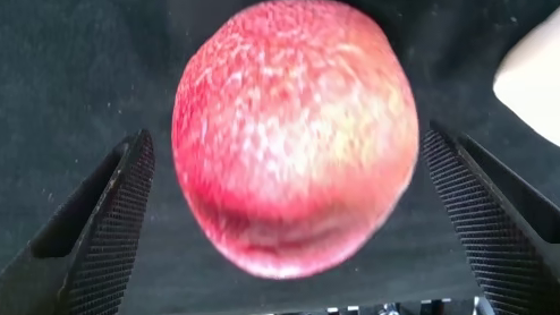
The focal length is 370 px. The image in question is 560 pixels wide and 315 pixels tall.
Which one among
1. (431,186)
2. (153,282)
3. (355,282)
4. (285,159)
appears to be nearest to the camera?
(285,159)

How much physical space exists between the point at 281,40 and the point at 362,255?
19.8cm

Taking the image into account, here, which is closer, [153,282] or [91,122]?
[91,122]

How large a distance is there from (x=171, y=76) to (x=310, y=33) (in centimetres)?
6.0

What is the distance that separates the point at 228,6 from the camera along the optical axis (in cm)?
10.7

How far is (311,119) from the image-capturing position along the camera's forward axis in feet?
0.24

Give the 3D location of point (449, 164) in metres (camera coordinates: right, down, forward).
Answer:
(0.049, 0.002, 0.109)

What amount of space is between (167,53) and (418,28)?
3.24 inches

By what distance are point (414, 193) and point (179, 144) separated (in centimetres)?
14.3

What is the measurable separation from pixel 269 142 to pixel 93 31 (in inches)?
2.90

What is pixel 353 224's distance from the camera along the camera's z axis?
0.08 metres

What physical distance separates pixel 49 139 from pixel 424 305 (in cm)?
41.7

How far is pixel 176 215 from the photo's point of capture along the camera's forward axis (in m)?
0.19

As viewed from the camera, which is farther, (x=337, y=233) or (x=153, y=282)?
(x=153, y=282)

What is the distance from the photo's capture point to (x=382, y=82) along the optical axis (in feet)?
0.27

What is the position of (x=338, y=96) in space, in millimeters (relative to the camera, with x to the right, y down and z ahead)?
(12, -12, 74)

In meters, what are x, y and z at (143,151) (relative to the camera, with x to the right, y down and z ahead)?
(-0.041, -0.002, 0.108)

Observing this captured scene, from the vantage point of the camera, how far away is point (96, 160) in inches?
5.98

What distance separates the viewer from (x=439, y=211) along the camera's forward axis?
21.2cm

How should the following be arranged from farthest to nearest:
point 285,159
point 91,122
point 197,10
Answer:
1. point 91,122
2. point 197,10
3. point 285,159

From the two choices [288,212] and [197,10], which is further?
[197,10]

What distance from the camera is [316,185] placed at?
0.245ft

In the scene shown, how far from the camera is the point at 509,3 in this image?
117 millimetres
